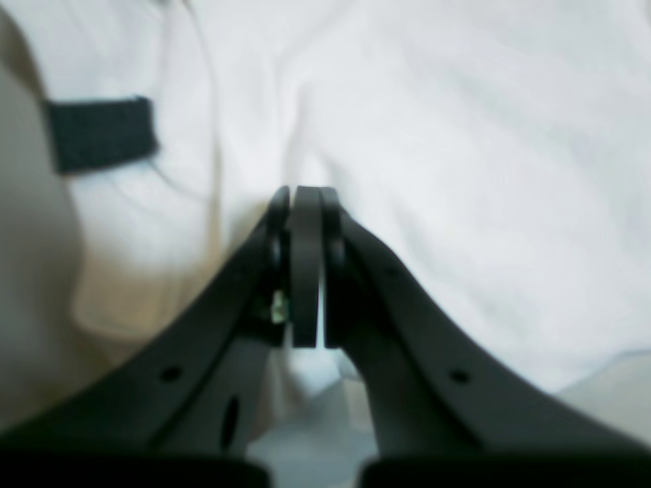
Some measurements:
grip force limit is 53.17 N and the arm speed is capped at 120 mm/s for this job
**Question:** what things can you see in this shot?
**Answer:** black gripper, white fabric-like material, dark strip

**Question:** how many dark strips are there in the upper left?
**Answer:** one

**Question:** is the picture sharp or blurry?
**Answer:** pretty blurry

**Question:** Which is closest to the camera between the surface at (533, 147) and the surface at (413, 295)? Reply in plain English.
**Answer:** Between the surface at (533, 147) and the surface at (413, 295), the one closer to the camera is the surface at (413, 295).

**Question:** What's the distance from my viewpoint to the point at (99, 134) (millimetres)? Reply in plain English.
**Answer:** From the look of it, the point at (99, 134) is 156 mm from the camera.

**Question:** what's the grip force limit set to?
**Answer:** 53.17 N

